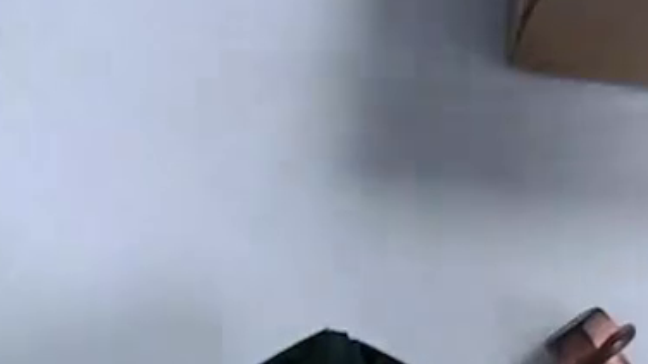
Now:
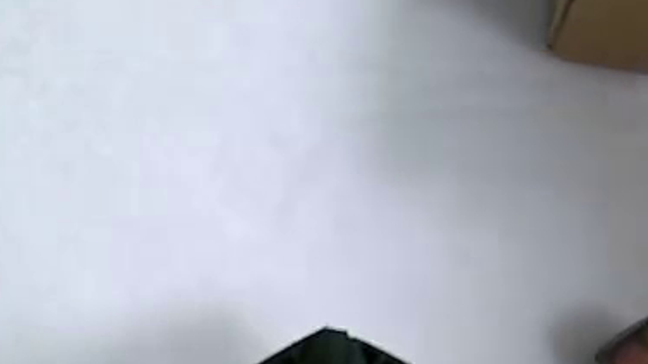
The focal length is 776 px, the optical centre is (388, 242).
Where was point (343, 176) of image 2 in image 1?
[321, 186]
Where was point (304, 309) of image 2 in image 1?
[289, 309]
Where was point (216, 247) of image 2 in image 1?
[208, 254]
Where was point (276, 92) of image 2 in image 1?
[258, 107]
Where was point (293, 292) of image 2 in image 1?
[279, 293]
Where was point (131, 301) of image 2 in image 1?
[135, 305]
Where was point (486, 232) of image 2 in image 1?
[450, 233]
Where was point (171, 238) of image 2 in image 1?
[168, 247]
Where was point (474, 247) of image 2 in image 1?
[440, 248]
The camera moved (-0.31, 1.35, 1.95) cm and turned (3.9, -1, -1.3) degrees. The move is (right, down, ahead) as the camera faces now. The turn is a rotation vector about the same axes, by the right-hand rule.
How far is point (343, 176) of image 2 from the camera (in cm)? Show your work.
In image 1: (321, 186)
Lens distortion: small
Without the rotation = (321, 186) rotated by (-3.9, 1, 1.3) degrees = (335, 238)
Disparity in y = 238 - 176 = 62 px
Pixels from centre = 238 - 242 = -4 px
Depth = (focal length * move down - pixels from centre * move ahead) / disparity = (776 * 1.35 - (-4) * 1.95) / 62 = (1047.6 - (-7.8)) / 62 = 1055.4 / 62 = 17.0 cm
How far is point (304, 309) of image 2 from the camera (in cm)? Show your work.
In image 1: (289, 309)
Lens distortion: small
Without the rotation = (289, 309) rotated by (-3.9, 1, 1.3) degrees = (300, 360)
Disparity in y = 360 - 309 = 51 px
Pixels from centre = 360 - 242 = 118 px
Depth = (focal length * move down - pixels from centre * move ahead) / disparity = (776 * 1.35 - 118 * 1.95) / 51 = (1047.6 - 230.1) / 51 = 817.5 / 51 = 16.0 cm
